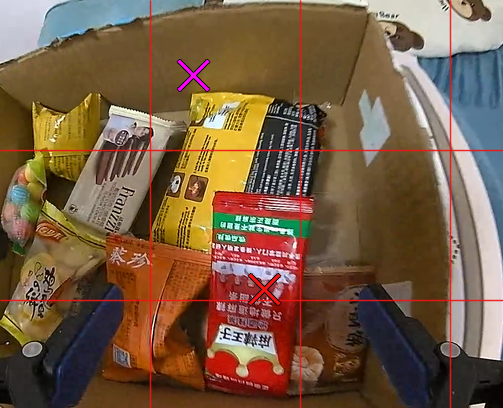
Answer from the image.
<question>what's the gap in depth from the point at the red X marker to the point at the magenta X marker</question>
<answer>5.0 cm</answer>
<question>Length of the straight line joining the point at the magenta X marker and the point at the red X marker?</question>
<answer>16.2 cm</answer>
